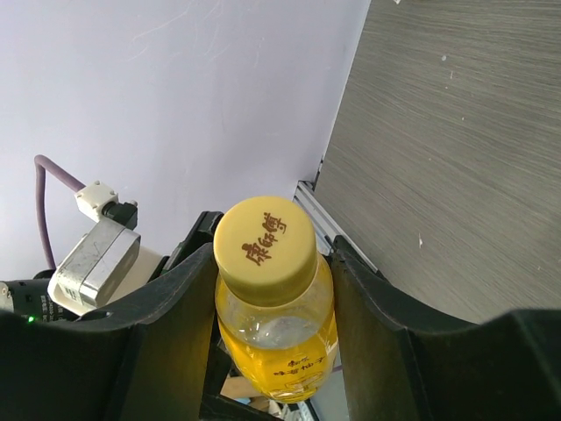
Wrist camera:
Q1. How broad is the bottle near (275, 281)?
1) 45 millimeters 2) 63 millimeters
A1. 1) 45 millimeters

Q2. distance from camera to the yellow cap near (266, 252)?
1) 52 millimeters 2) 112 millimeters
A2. 2) 112 millimeters

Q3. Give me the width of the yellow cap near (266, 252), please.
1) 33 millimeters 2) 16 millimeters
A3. 1) 33 millimeters

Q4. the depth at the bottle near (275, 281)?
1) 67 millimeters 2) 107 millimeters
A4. 2) 107 millimeters

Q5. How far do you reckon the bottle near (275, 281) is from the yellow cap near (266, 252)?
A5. 10 millimeters.

